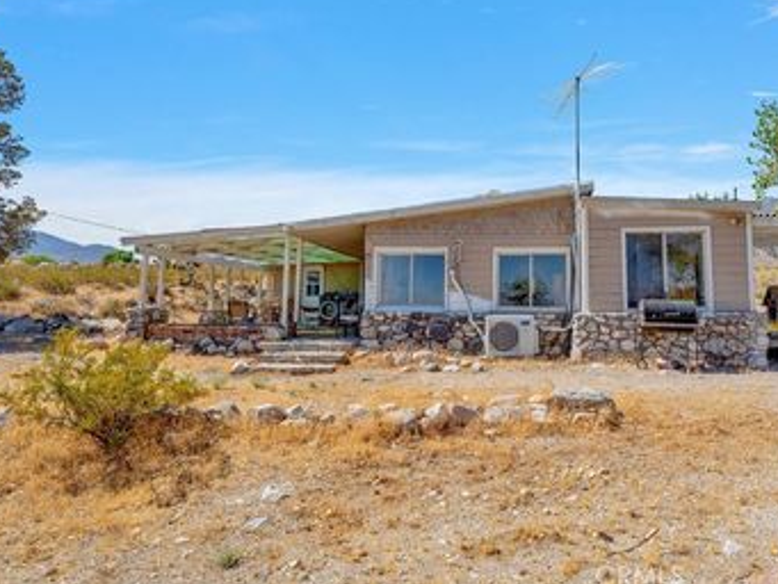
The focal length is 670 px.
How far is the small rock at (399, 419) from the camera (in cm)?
663.7
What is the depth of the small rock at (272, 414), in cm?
693.4
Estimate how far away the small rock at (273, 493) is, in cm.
531.2
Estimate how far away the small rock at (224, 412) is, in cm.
704.3
